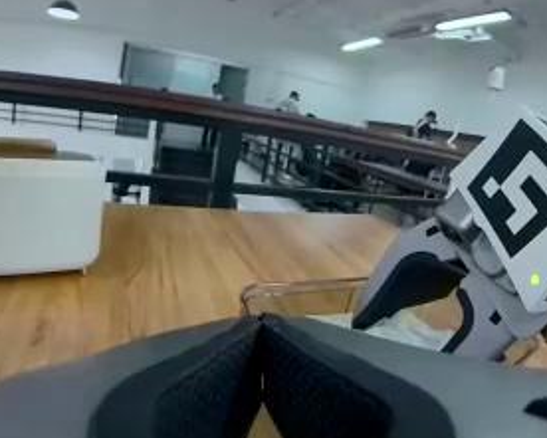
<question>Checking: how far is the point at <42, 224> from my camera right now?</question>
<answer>0.29 m</answer>
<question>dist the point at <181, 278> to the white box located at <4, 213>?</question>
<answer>0.24 m</answer>
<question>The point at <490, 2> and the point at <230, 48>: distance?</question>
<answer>5.08 m</answer>
